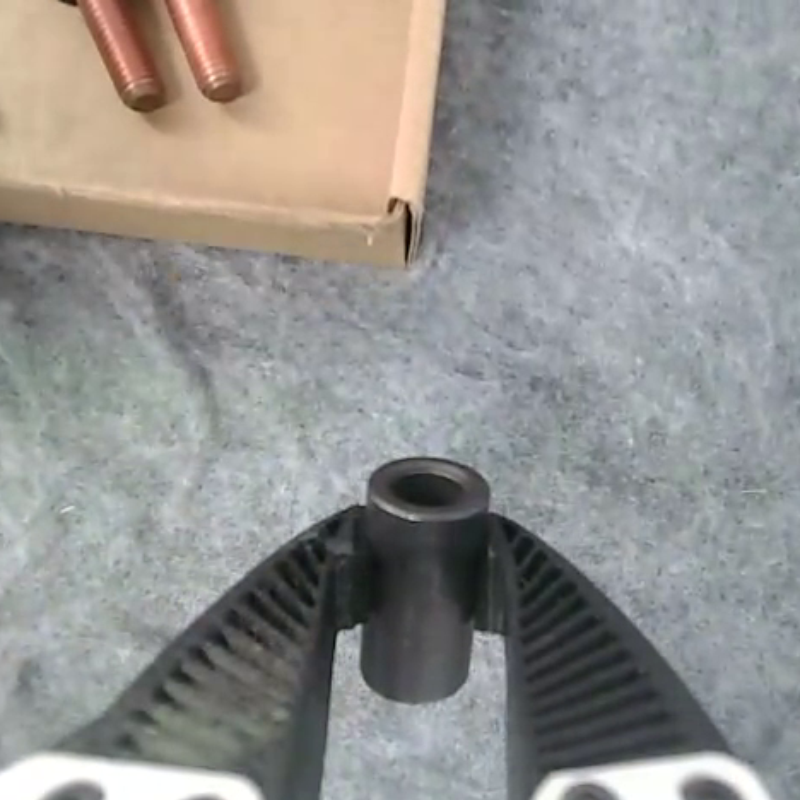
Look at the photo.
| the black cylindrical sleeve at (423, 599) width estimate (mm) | 18 |
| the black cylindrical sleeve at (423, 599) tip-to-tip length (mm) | 40 |
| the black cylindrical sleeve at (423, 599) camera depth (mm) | 120 |
